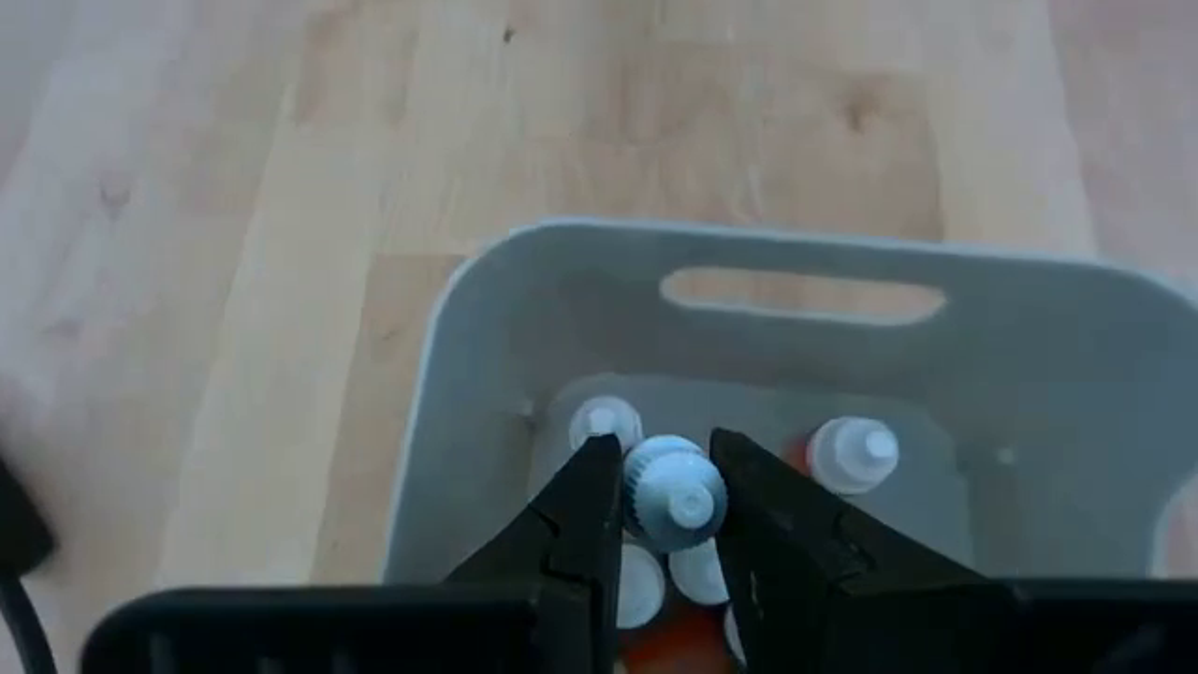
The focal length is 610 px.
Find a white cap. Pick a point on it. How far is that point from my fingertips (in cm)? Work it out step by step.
Where the fingertips would meet: pixel (660, 449), depth ≈ 11.0 cm
White cap: pixel (854, 442), depth ≈ 14.1 cm
Ahead = object depth − fingertip depth = 14.1 − 11.0 = 3.1 cm
Right of the fingertips ≈ 4.8 cm
Down from the fingertips ≈ 0.4 cm
Total distance = √(ahead² + right² + down²) = √(3.1² + 4.8² + 0.4²) = 5.7 cm
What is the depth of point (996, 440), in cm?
15.5
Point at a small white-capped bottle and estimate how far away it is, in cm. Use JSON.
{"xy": [676, 493], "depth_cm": 8.4}
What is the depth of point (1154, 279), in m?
0.105
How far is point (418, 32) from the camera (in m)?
0.238
